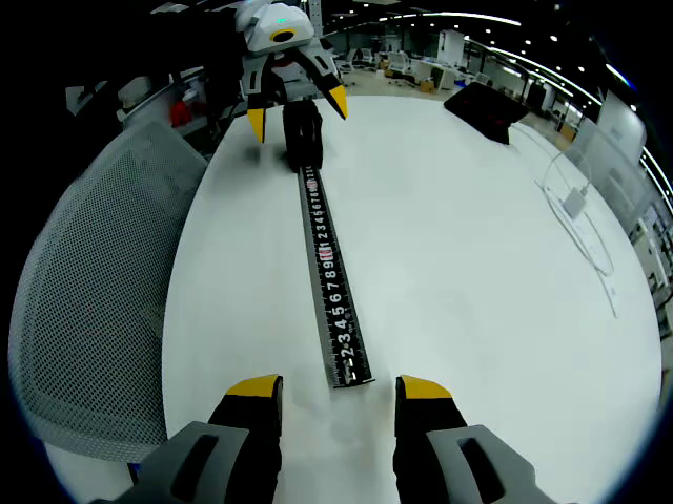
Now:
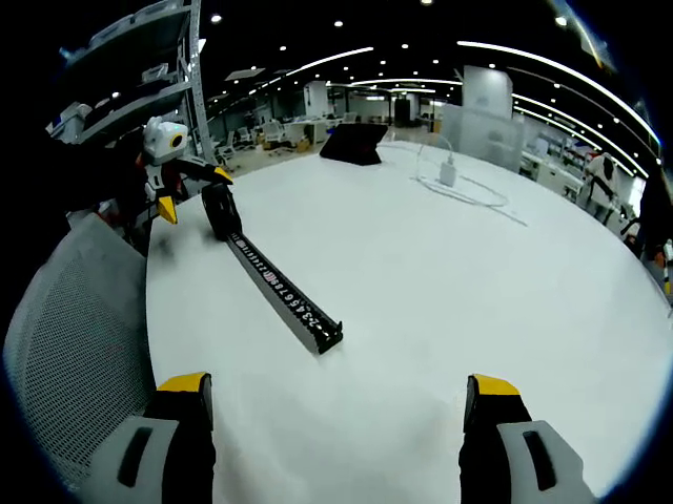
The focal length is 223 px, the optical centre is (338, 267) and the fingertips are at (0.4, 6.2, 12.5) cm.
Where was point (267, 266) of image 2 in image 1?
[329, 234]
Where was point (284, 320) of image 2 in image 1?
[316, 312]
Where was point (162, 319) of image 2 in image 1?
[195, 251]
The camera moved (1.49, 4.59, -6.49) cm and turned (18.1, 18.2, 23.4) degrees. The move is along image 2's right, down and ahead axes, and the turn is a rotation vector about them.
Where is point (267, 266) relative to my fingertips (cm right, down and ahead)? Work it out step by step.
In image 1: (329, 234)
Lens distortion: small
Without the rotation = (329, 234) rotated by (-18.1, -18.2, -23.4) degrees = (257, 326)
Disparity in y = 326 - 266 = 60 px
Pixels from centre = 326 - 267 = 59 px
Depth = (focal length * move down - pixels from centre * move ahead) / disparity = (223 * 4.59 - 59 * (-6.49)) / 60 = (1023.57 - (-382.91)) / 60 = 1406.48 / 60 = 23.4 cm
Right of the camera: about -7.7 cm
Down from the camera: about -0.2 cm
From the fingertips = (right, down, depth) - fingertips = (-7.7, -0.2, 23.4) - (0.4, 6.2, 12.5) = (-8.1, -6.4, 10.9) cm
If I closed now, would that point be between the fingertips? no
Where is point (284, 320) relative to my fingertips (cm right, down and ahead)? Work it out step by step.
In image 1: (316, 312)
Lens distortion: small
Without the rotation = (316, 312) rotated by (-18.1, -18.2, -23.4) degrees = (274, 422)
Disparity in y = 422 - 320 = 102 px
Pixels from centre = 422 - 267 = 155 px
Depth = (focal length * move down - pixels from centre * move ahead) / disparity = (223 * 4.59 - 155 * (-6.49)) / 102 = (1023.57 - (-1005.95)) / 102 = 2029.52 / 102 = 19.9 cm
Right of the camera: about -5.0 cm
Down from the camera: about 5.0 cm
From the fingertips = (right, down, depth) - fingertips = (-5.0, 5.0, 19.9) - (0.4, 6.2, 12.5) = (-5.4, -1.2, 7.4) cm
If I closed now, would that point be between the fingertips? no
